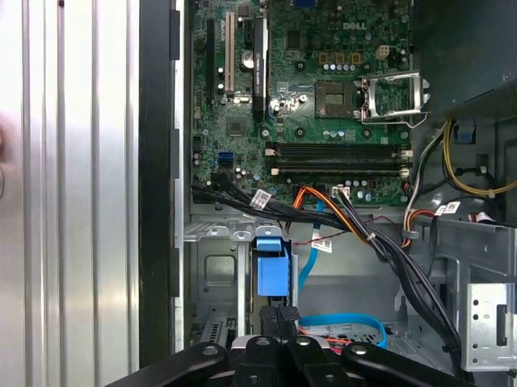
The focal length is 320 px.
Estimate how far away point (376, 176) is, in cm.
35.9
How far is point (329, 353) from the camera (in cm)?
11.8
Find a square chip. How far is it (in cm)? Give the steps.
Position in the image: (334, 96)
Edges: (315, 99), (353, 101)
Size in pixels = √((353 − 315)² + (101 − 99)²) = 38 px
Actual size ≈ 4.2 cm
Depth = focal length × actual size ÷ size in pixels = 320 × 4.2 ÷ 38 = 35.4 cm
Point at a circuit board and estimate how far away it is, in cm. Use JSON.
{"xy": [277, 122], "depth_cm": 35.6}
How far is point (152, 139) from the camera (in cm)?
19.8
